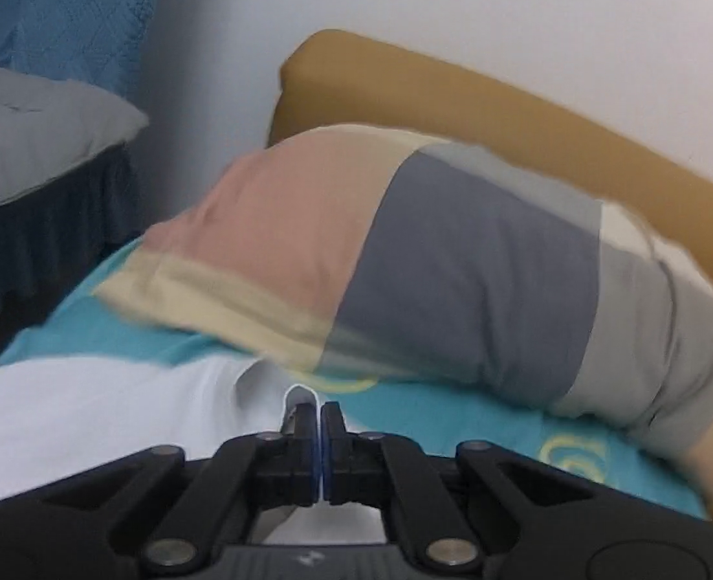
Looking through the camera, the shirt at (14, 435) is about nineteen centimetres away.
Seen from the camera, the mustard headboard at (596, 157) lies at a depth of fifty-four centimetres.
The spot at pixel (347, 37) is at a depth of sixty centimetres.
